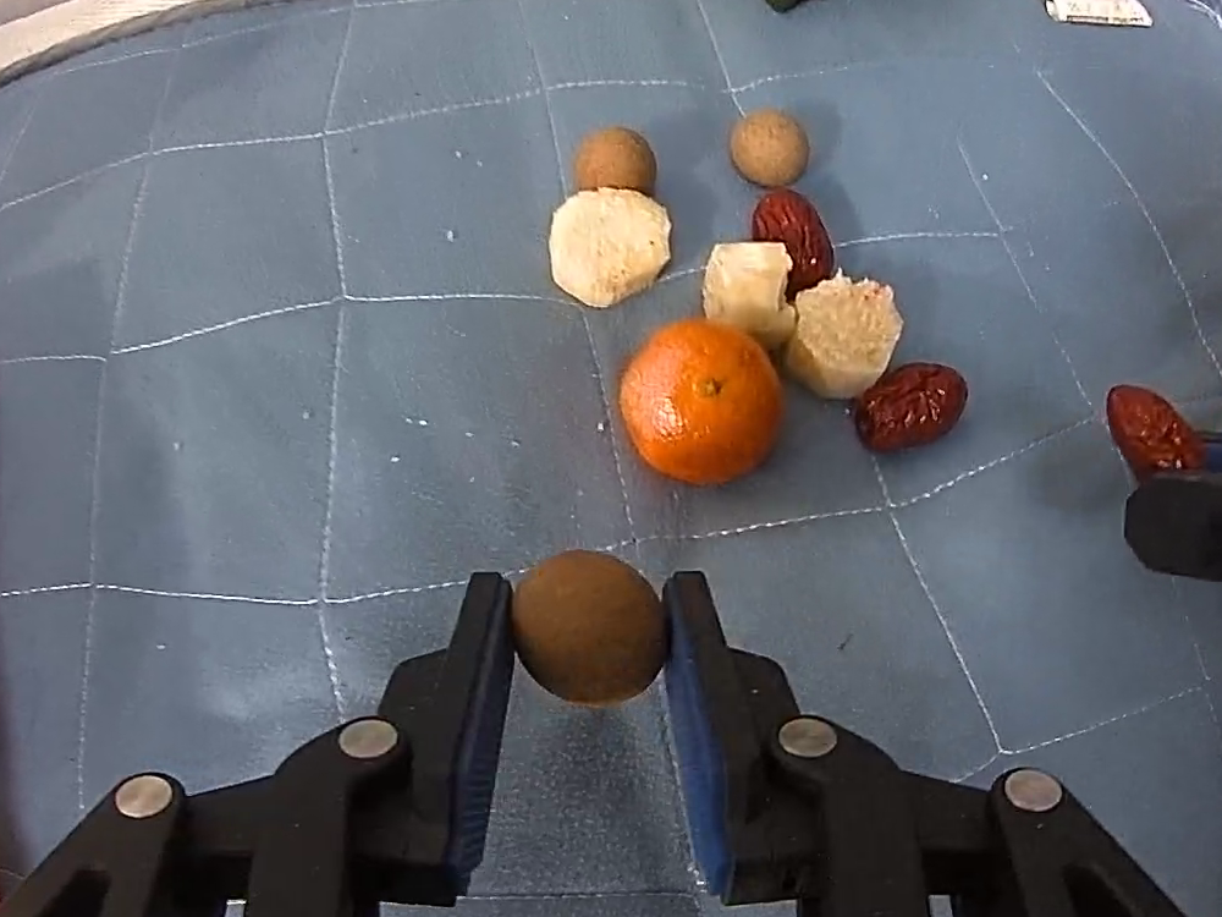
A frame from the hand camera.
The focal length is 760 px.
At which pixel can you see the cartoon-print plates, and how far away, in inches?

I can't spot any cartoon-print plates.

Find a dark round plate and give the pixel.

I can't find the dark round plate in this picture.

Depth to the brown longan located at (589, 627), please. Tell me briefly.

Depth: 4.2 inches.

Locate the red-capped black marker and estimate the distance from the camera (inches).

I can't spot any red-capped black marker.

Point to a blue quilt, then give the depth in inches.

(232, 383), 6.8 inches

